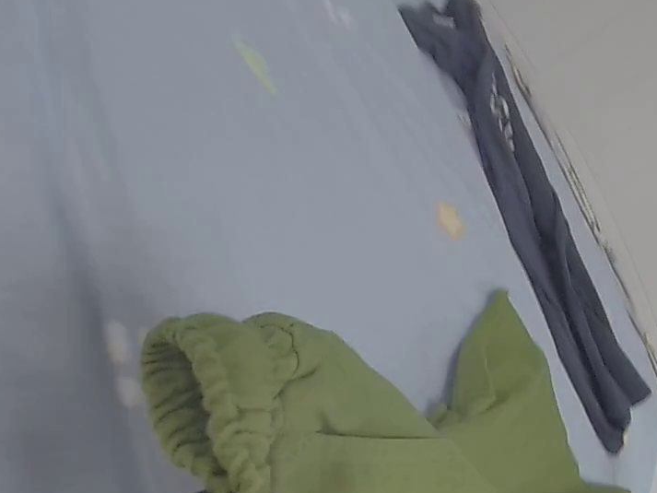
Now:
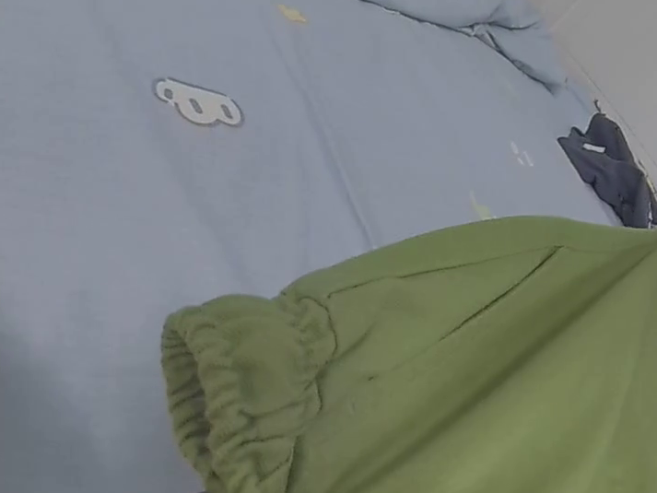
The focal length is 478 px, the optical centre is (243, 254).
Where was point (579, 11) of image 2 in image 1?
out of view
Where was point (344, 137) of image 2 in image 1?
out of view
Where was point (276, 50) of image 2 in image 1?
out of view
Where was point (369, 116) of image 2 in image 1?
out of view
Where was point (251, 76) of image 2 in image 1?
out of view
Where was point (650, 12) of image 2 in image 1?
out of view
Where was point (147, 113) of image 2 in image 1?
out of view
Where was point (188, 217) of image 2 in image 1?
out of view
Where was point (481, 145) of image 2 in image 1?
out of view
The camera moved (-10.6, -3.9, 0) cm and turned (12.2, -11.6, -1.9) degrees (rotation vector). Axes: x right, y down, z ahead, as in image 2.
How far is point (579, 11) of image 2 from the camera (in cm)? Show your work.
Match in image 1: out of view, so can't triangulate
Depth by eye ≈ 102.9 cm
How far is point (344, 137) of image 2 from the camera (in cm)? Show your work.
Match in image 1: out of view, so can't triangulate
Depth by eye ≈ 30.5 cm
